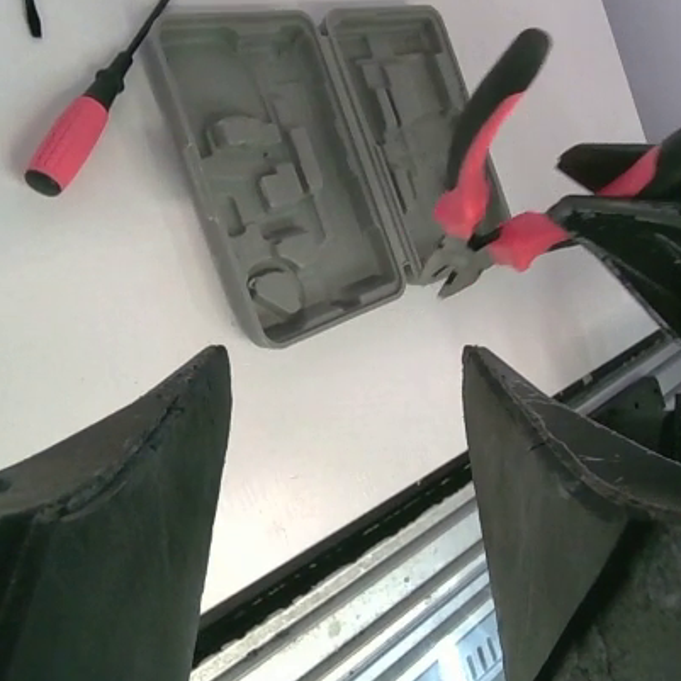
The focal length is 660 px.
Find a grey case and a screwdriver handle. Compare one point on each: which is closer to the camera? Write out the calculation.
Grey case: pixel (309, 129), depth ≈ 44.4 cm
Screwdriver handle: pixel (75, 129), depth ≈ 33.6 cm
Comparison: 33.6 < 44.4
Closer: screwdriver handle
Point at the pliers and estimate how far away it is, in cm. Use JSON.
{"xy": [464, 252], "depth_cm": 29.9}
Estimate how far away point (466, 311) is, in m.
0.513
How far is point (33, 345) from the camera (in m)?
0.323
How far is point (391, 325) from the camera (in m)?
0.465
